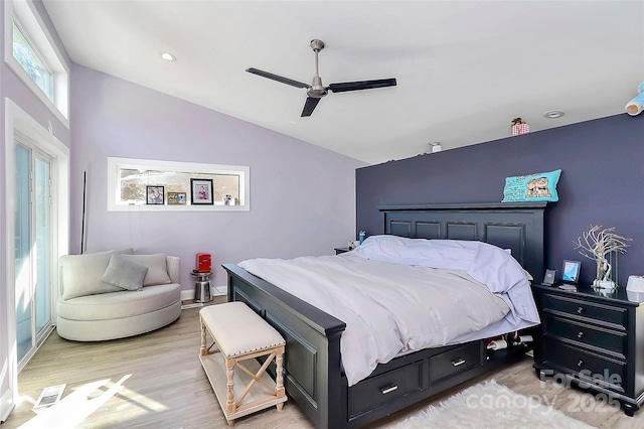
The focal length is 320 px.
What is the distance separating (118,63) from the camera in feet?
13.5

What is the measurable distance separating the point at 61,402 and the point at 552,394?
3.59m

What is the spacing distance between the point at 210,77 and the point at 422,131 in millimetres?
2875

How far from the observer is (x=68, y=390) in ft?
7.92

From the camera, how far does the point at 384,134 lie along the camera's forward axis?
15.5 feet

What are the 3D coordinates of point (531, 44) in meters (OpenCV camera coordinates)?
(1.63, -1.32, 2.45)

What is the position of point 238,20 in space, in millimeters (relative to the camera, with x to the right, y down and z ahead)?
(-735, -1715, 2793)

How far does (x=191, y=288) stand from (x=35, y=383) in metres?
2.47

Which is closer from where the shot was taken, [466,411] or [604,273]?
[466,411]

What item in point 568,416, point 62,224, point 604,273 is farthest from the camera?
point 62,224

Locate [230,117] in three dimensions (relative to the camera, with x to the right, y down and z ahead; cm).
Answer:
(-151, -161, 522)

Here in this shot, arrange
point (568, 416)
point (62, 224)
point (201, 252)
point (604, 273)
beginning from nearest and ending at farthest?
point (568, 416), point (604, 273), point (62, 224), point (201, 252)

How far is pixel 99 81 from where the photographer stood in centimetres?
442

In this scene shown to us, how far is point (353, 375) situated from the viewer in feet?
5.56

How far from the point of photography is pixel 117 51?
3.80m

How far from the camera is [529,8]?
6.95 feet

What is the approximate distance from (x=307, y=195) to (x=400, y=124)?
7.54 feet

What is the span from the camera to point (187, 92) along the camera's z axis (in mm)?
4609

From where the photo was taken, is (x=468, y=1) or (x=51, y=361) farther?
(x=51, y=361)

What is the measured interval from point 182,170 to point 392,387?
433 centimetres

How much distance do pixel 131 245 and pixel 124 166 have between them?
1.15 m

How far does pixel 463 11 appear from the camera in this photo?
2.25 metres

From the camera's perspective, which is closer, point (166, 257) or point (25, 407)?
point (25, 407)
